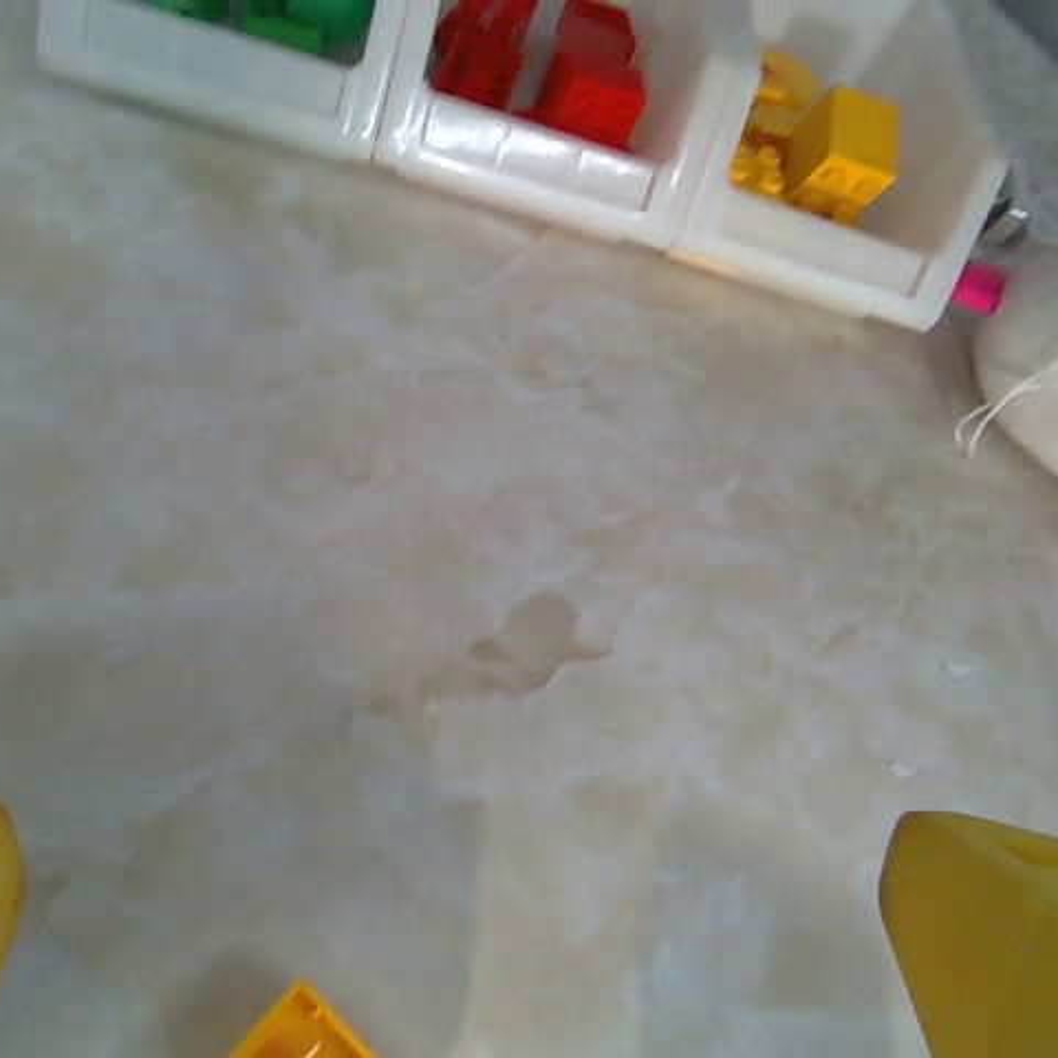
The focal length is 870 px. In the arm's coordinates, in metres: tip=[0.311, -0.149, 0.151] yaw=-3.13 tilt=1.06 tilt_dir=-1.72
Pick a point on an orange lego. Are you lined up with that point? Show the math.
Orange lego: pixel (300, 1028)
Going straight down, the gripper lands at: (298, 975)
Error right in the image ≈ 0.002 m
Error up in the image ≈ -0.010 m
Image right, in the arm's axes = (cos(yaw), sin(yaw)) = (cos(-3.13), sin(-3.13)) = (-1.000, -0.012)
Image up, in the arm's axes = (-sin(yaw), cos(yaw)) = (0.012, -1.000)
Move = error right * image right + error up * image up = 0.002 * (-1.000, -0.012) + (-0.010) * (0.012, -1.000) = (-0.002, 0.010) m
Goal = tip + move = (0.311, -0.149) + (-0.002, 0.010) = (0.309, -0.139) m
Distance to move = sqrt((-0.002)^2 + 0.010^2) = 0.010 m
Lined up (within 0.02 m)? 0.010 < 0.02, so yes
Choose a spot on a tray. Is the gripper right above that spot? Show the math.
Tray: pixel (525, 181)
Going straight down, the gripper lands at: (298, 975)
Error right in the image ≈ 0.055 m
Error up in the image ≈ 0.269 m
Image right, in the arm's axes = (cos(yaw), sin(yaw)) = (cos(-3.13), sin(-3.13)) = (-1.000, -0.012)
Image up, in the arm's axes = (-sin(yaw), cos(yaw)) = (0.012, -1.000)
Move = error right * image right + error up * image up = 0.055 * (-1.000, -0.012) + 0.269 * (0.012, -1.000) = (-0.052, -0.270) m
Goal = tip + move = (0.311, -0.149) + (-0.052, -0.270) = (0.259, -0.419) m
Distance to move = sqrt((-0.052)^2 + (-0.270)^2) = 0.275 m
Lined up (within 0.02 m)? 0.275 >= 0.02, so no
